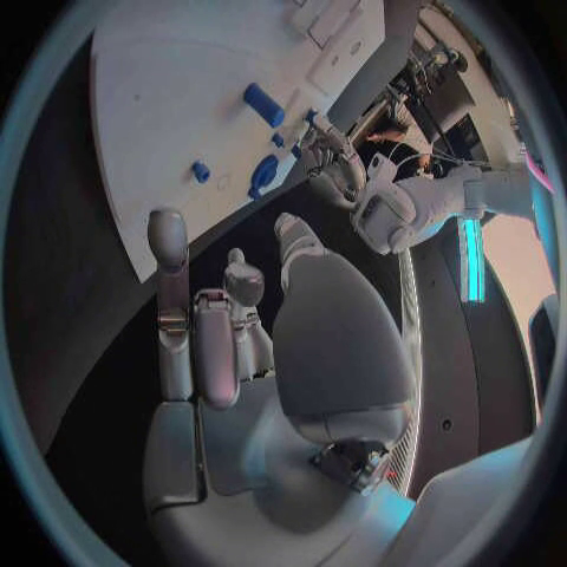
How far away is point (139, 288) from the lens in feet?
0.632

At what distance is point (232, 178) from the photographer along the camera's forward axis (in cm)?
20.3

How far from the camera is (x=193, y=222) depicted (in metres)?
0.199

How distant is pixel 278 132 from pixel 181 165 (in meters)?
0.159

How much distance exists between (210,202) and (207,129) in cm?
11.0

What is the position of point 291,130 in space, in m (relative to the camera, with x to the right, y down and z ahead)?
(0.021, -0.206, 0.222)

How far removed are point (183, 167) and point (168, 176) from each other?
0.016 m

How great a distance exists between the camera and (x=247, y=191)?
286 millimetres

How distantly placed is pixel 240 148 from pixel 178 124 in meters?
0.095

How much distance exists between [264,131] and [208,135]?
3.66 inches

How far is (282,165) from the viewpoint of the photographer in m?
0.322

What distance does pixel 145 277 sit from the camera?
0.575 ft

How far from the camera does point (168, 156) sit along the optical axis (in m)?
0.090

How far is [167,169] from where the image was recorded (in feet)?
0.320

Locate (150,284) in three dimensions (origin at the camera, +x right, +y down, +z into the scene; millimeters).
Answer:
(-218, 2, 218)

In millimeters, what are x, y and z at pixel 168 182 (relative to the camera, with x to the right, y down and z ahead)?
(-97, -70, 109)

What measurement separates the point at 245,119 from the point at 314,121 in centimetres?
13.6

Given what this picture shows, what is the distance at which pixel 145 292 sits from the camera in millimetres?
216
